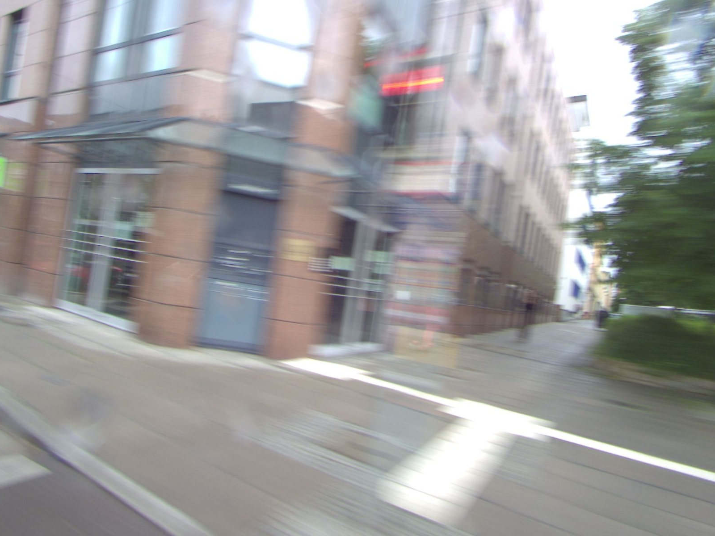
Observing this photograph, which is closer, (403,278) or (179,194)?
(179,194)

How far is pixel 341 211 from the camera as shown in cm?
751

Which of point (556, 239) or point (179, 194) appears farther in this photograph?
point (556, 239)

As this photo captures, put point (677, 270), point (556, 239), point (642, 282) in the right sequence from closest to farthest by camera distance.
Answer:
point (677, 270), point (642, 282), point (556, 239)

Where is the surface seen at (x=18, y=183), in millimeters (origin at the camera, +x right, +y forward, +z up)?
(-6960, 8837, 1674)

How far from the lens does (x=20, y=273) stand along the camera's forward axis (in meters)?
8.84

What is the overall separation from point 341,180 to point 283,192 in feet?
3.48

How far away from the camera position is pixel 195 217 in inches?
247

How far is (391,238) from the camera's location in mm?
9598

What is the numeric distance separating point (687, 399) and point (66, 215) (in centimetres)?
1215

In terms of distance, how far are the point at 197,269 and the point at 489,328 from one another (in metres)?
13.3

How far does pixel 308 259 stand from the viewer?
670 cm

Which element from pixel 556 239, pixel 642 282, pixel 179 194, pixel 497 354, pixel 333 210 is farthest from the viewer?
pixel 556 239

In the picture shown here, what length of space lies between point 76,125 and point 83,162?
65cm

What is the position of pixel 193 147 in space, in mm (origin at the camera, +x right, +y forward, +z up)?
(-2174, 5804, 1536)

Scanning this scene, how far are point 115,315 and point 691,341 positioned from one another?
1349cm

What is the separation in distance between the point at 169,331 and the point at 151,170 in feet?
8.05

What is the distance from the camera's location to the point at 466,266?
1384 cm

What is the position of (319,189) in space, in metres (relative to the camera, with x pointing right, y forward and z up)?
(-0.59, 6.76, 1.16)

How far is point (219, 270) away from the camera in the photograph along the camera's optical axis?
6.51 meters

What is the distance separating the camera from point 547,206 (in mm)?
24947

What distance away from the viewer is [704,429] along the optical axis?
21.0ft

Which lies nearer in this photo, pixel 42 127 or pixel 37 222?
pixel 37 222
